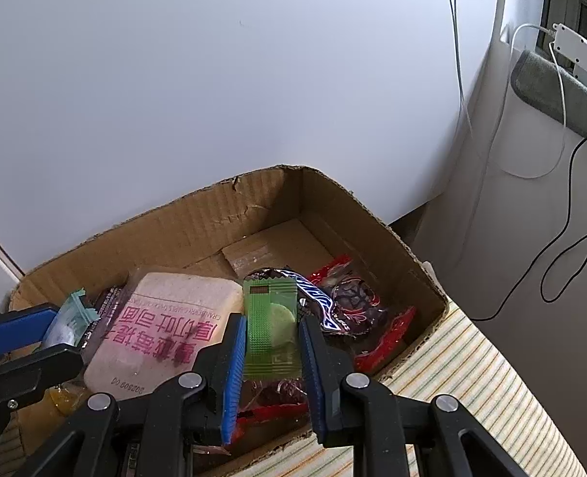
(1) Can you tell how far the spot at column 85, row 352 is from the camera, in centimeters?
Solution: I'd estimate 14.3 cm.
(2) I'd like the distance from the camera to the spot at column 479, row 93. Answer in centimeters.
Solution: Looks like 37.2 cm.
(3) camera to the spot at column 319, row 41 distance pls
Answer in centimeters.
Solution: I'd say 19.2 cm.
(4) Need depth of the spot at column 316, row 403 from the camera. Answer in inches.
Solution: It's 2.9 in away.
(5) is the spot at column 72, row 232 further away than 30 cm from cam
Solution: No
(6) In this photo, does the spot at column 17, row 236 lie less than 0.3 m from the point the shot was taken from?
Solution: Yes
